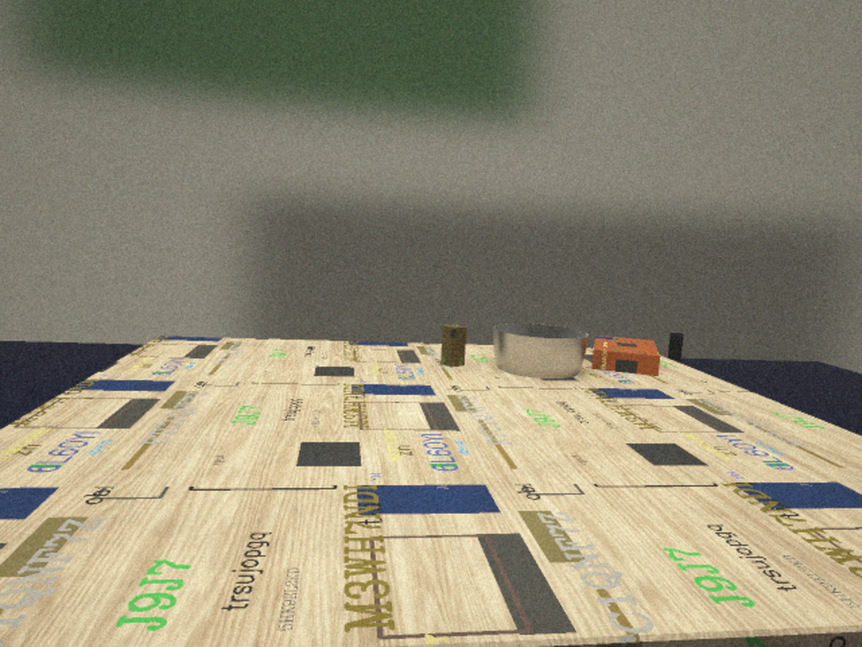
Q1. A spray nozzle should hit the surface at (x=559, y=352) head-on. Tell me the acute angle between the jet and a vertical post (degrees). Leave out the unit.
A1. 85

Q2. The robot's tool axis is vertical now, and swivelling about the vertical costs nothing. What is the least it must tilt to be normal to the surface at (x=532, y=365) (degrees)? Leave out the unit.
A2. 76

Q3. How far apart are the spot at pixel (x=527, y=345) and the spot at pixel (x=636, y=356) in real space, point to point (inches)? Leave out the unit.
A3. 7

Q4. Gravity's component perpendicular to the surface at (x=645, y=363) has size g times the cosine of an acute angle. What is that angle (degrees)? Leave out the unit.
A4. 90

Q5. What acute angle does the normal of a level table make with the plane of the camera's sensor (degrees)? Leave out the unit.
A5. 8

